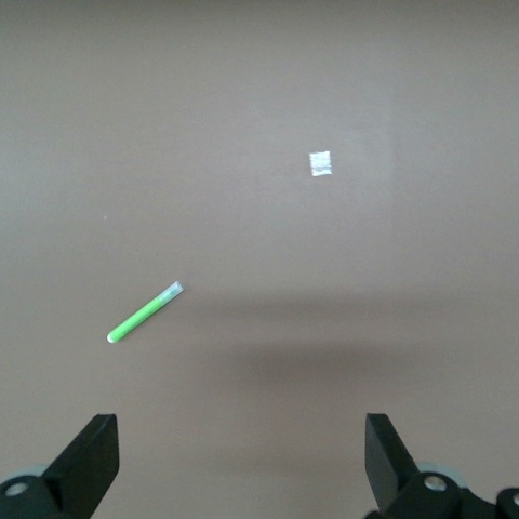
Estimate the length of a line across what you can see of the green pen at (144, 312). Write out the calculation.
Physical size ≈ 13.6 cm
Endpoints: (108, 341), (181, 284)
Apparent size = √((181 - 108)² + (341 - 284)²) = 93 px
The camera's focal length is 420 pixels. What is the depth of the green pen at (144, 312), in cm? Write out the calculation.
Distance = focal length · physical size / apparent size = 420 · 13.6 / 93 = 61.4 cm
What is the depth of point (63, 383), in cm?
61.8
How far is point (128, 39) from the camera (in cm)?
54.5
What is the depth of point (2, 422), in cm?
63.9
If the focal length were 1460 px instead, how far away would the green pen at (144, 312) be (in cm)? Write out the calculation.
Distance = focal length · physical size / apparent size = 1460 · 13.6 / 93 = 213.5 cm
